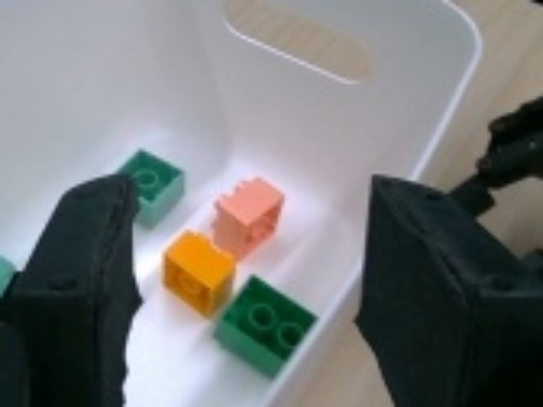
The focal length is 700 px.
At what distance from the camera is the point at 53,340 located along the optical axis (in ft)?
0.236

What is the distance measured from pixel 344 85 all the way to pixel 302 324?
122 millimetres

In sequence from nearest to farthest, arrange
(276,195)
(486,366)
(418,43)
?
(486,366), (418,43), (276,195)

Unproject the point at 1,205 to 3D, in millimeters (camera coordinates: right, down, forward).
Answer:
(-136, 1, 340)

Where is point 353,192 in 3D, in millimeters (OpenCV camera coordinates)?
(44, -6, 398)

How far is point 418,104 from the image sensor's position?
34.2cm

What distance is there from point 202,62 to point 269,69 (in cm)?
4.3

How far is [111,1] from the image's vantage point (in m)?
0.347

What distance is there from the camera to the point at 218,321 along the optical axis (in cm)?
35.6

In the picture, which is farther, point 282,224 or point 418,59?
point 282,224

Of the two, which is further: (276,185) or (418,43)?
(276,185)

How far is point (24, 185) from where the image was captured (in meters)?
0.351

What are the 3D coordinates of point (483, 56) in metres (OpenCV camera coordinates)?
(0.155, -0.110, 0.542)

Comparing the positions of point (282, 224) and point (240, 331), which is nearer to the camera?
point (240, 331)

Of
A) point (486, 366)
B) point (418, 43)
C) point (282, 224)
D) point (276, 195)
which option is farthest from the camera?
point (282, 224)

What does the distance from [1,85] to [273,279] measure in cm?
17.0

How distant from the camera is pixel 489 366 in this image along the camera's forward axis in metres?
0.076

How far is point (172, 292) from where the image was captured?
36.3 cm

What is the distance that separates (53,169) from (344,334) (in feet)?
0.578

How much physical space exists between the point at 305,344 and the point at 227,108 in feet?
0.802

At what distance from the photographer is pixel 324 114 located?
379mm

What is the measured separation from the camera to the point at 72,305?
0.071 metres

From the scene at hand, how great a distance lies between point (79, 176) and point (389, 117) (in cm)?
17.2
